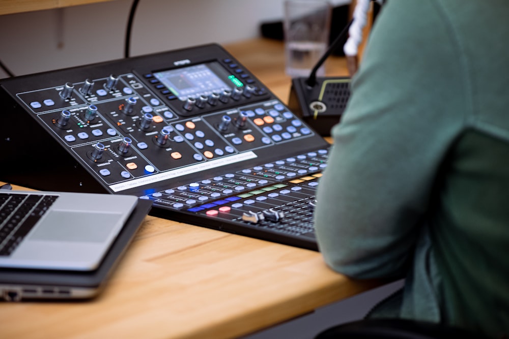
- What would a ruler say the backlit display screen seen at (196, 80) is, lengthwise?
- around 0.12 m
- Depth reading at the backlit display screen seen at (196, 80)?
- around 1.50 m
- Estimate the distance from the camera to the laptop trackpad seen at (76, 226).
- around 1.17 m
